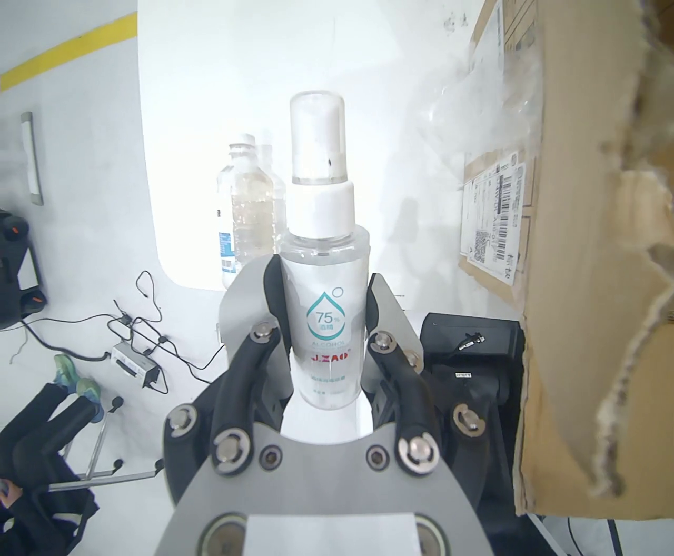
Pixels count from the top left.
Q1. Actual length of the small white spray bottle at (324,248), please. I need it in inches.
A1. I make the small white spray bottle at (324,248) about 6 in.

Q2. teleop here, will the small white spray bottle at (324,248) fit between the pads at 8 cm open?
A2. yep

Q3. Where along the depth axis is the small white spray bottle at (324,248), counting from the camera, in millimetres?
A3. It's 100 mm away.

